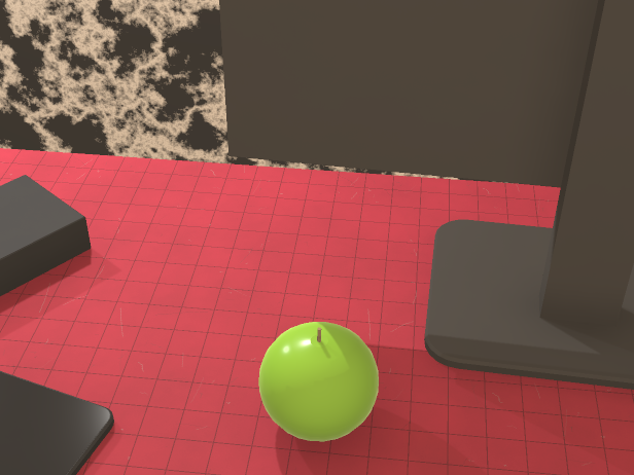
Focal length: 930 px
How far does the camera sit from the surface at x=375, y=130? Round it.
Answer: ~64 cm
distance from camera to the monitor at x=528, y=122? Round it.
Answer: ~62 cm
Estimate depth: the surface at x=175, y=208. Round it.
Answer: ~81 cm
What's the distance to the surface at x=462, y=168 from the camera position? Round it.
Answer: ~65 cm
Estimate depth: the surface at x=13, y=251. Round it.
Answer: ~71 cm
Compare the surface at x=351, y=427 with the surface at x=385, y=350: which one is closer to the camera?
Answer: the surface at x=351, y=427
